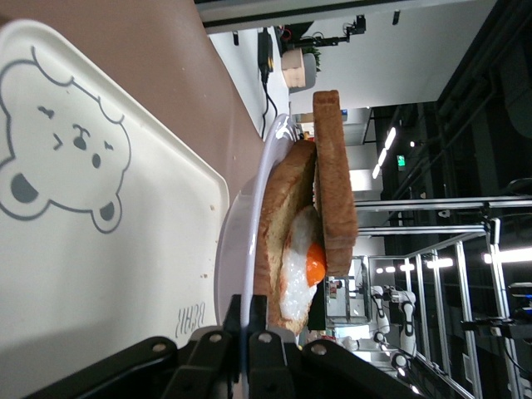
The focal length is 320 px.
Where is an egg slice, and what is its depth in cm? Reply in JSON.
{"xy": [303, 255], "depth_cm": 20.2}
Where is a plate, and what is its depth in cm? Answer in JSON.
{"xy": [113, 211], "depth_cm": 25.1}
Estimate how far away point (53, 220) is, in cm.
19.5
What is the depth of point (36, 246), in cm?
18.4
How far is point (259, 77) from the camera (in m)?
0.895
